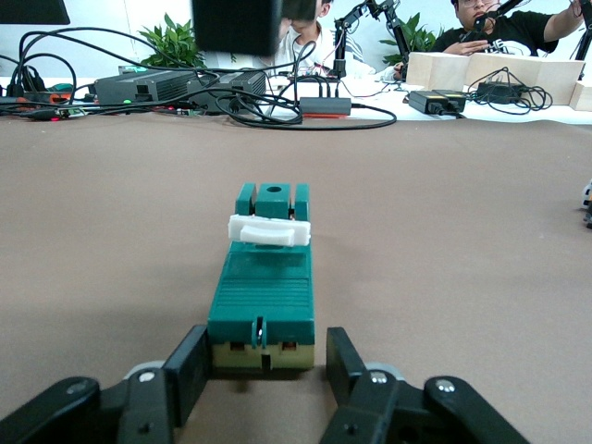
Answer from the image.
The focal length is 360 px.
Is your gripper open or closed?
It's open.
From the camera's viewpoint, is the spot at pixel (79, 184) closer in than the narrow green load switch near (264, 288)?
no
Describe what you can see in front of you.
A green device with a white part on top and a beige base sits on a brown surface, between my black gripper fingers. Behind it, electronics boxes, tangled black cables and pale wooden blocks sit on a white surface. Two people, partly out of view, and some green plants are in the background.
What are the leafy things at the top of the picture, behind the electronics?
Green plants.
